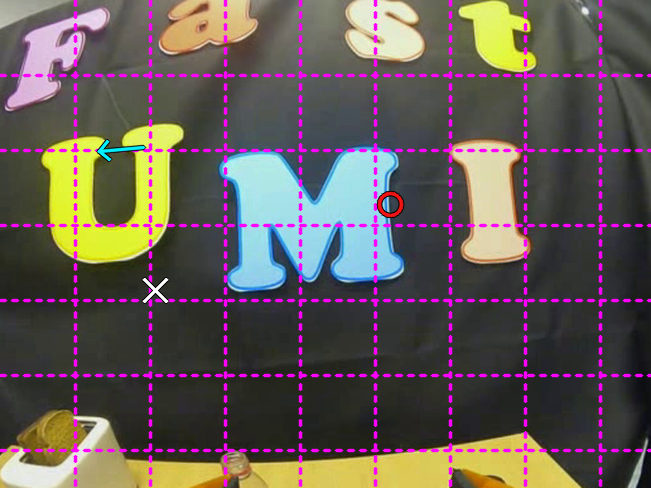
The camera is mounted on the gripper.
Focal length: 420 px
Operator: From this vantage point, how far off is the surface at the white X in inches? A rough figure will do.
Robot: 28
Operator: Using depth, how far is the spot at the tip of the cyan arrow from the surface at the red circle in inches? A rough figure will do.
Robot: 24
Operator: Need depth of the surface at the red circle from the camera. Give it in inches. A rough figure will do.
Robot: 30
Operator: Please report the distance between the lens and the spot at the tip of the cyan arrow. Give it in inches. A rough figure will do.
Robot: 28
